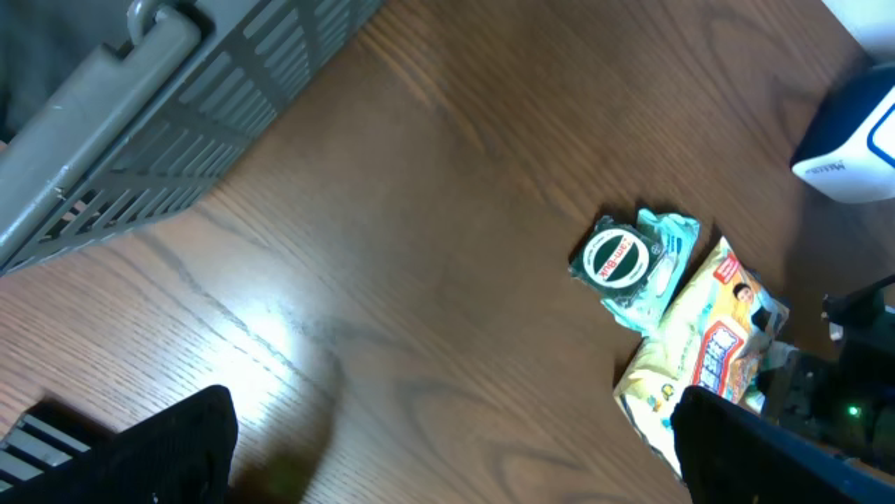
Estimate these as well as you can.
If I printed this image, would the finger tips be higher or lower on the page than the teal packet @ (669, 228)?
lower
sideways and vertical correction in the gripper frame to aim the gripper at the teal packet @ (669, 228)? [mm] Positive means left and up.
(-204, -93)
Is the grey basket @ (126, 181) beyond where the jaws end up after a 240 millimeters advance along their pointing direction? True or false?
false
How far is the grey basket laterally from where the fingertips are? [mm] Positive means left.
141
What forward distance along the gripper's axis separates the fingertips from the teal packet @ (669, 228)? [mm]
317
